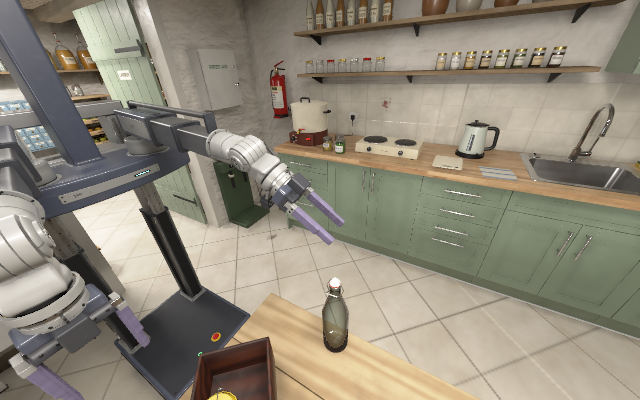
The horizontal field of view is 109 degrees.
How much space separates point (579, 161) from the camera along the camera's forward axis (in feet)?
4.90

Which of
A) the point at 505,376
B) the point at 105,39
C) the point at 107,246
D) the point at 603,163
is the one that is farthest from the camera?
the point at 107,246

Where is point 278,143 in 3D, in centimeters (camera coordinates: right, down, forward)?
(-49.8, -67.8, 278.2)

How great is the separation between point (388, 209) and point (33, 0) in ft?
13.96

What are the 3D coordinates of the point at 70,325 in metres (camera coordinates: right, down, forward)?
(-0.301, 0.151, 0.279)

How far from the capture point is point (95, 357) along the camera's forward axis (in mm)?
1434

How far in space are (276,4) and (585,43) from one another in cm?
220.8

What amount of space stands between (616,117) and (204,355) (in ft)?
7.80

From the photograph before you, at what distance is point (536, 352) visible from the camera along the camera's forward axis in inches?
53.79

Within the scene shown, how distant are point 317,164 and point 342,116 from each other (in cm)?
63.5

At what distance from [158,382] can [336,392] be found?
1.01 meters

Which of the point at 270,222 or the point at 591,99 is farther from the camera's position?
the point at 270,222

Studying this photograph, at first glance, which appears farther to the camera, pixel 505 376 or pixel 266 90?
pixel 266 90

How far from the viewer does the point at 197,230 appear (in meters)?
2.53

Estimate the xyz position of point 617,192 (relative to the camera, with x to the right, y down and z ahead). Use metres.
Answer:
(1.475, -0.037, 1.149)

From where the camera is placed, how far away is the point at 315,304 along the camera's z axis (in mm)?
1695

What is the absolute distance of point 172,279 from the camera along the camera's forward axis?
6.396 feet

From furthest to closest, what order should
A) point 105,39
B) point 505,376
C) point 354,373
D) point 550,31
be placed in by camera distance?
point 105,39
point 550,31
point 505,376
point 354,373

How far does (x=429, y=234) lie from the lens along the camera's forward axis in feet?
5.59

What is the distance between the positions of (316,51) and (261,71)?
695 millimetres

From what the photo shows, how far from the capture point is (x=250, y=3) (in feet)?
7.13

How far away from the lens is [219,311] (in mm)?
1387

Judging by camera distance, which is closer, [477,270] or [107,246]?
[477,270]
